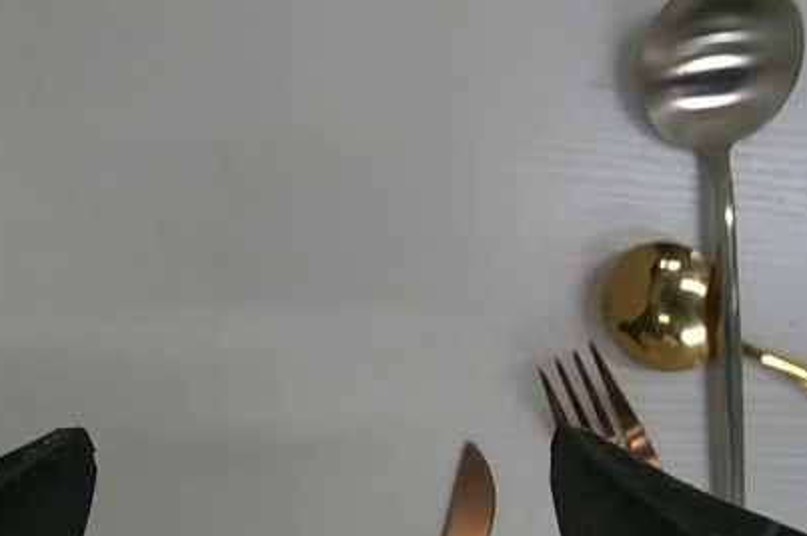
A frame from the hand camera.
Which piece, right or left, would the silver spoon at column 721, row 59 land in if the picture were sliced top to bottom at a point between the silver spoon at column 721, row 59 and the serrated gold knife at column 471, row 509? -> Right.
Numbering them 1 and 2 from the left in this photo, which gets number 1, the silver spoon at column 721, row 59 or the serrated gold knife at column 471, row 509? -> The serrated gold knife.
